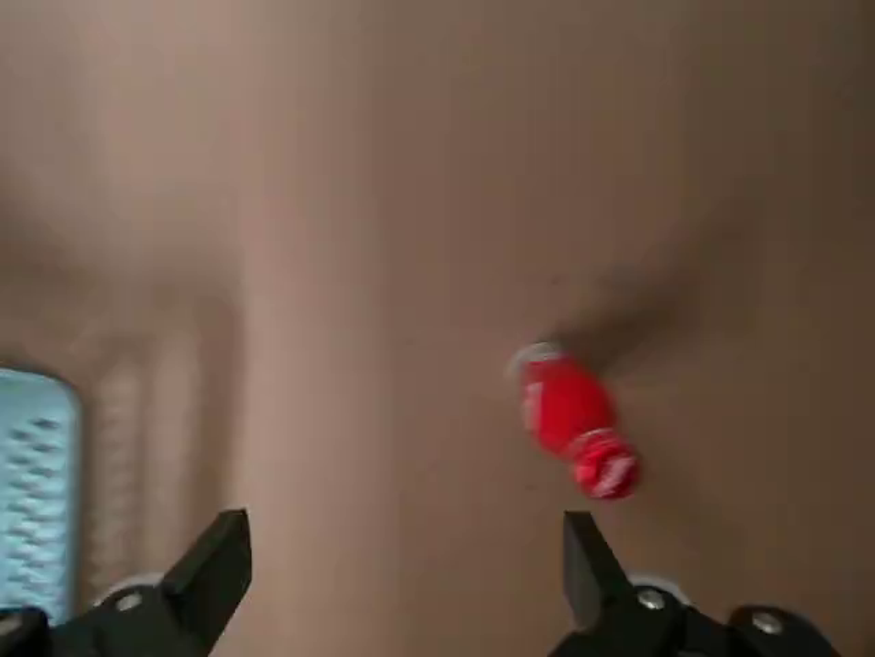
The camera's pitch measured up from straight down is 9°.
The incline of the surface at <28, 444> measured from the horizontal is 16°.
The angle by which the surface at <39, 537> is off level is 20°.
